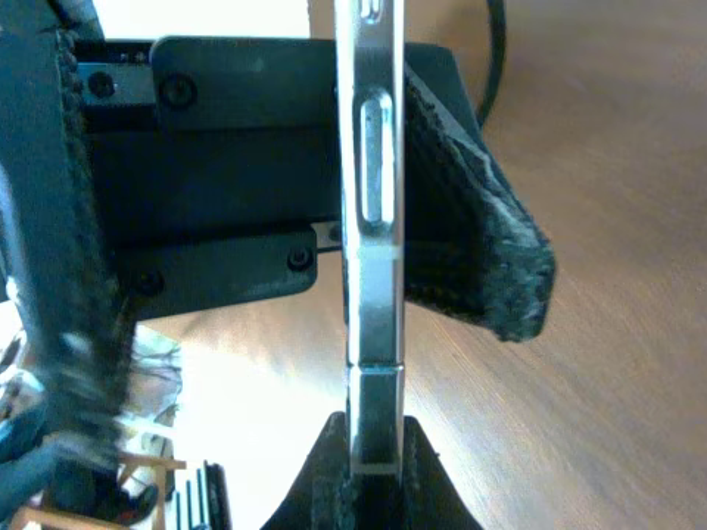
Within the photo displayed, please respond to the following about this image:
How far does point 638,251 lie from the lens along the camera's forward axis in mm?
319

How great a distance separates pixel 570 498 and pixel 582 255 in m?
0.171

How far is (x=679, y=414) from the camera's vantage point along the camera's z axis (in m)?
0.254

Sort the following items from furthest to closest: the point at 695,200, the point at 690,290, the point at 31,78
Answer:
the point at 695,200 > the point at 690,290 > the point at 31,78

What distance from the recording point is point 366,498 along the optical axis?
0.064 metres

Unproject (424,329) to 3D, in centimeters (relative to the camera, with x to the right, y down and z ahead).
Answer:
(6.6, 5.8, 43.1)

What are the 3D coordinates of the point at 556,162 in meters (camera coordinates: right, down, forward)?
(0.183, -0.092, 0.418)

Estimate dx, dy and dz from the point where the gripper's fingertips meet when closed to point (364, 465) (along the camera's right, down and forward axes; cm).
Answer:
(-0.4, -0.5, -2.6)

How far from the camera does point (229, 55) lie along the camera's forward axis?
89 millimetres

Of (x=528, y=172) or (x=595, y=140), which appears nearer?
(x=595, y=140)

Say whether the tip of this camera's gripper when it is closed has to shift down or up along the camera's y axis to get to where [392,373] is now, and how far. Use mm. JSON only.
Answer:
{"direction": "up", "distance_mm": 18}

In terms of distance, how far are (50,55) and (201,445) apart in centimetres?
60.4

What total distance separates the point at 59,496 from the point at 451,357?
1.515 m

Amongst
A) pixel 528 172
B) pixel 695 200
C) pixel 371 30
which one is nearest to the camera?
pixel 371 30

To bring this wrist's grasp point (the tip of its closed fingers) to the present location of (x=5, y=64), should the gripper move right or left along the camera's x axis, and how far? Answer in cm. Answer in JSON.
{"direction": "left", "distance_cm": 6.7}

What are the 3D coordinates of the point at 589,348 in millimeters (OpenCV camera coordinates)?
(160, 56, 311)

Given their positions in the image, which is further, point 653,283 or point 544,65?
point 544,65

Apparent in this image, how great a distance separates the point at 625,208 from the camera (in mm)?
344

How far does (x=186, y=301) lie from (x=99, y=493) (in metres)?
1.767

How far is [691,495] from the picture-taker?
23.4cm

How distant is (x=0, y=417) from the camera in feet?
5.708

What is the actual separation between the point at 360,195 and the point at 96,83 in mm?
60

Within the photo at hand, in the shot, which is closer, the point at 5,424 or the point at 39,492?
the point at 39,492

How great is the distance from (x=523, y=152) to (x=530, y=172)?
0.104 ft

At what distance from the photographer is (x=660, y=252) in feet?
1.009

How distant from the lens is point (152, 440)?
2.064m

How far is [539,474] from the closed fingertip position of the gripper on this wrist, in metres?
0.249
